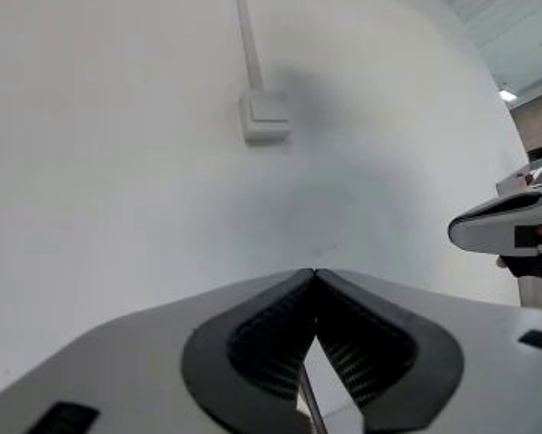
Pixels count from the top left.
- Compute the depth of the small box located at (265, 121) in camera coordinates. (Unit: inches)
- Estimated at 14.8 inches.
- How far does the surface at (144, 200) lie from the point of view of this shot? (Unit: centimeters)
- Close to 35.1 centimeters.
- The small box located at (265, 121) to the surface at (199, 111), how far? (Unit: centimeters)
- About 12.3 centimeters apart.
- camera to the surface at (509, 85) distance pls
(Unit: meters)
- Maybe 2.542 meters.
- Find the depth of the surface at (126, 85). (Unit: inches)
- That's 13.8 inches.
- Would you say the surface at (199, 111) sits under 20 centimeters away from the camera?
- no
